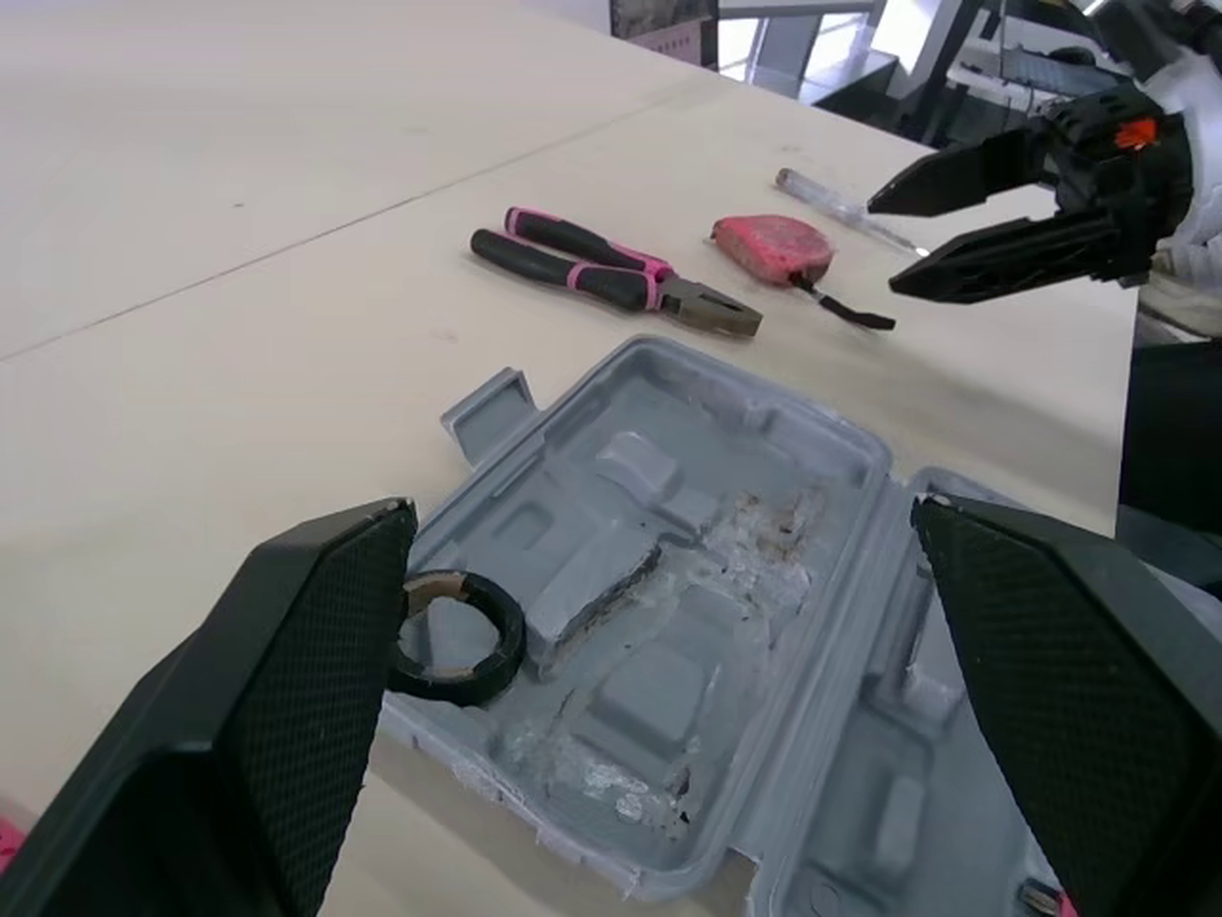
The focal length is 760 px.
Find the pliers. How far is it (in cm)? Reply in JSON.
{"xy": [617, 276], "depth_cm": 38.6}
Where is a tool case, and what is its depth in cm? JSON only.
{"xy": [739, 682], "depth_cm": 22.3}
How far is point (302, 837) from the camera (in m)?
0.069
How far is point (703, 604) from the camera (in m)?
0.243
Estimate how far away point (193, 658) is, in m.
0.063
